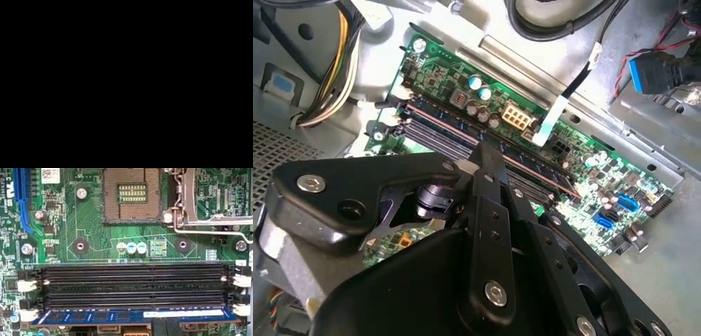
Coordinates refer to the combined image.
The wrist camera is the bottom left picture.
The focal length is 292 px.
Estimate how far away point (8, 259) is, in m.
0.21
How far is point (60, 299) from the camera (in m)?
0.21
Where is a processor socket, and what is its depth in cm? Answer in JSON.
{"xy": [133, 192], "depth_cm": 20.8}
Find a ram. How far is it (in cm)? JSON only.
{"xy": [128, 314], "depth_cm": 20.3}
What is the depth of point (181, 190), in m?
0.20
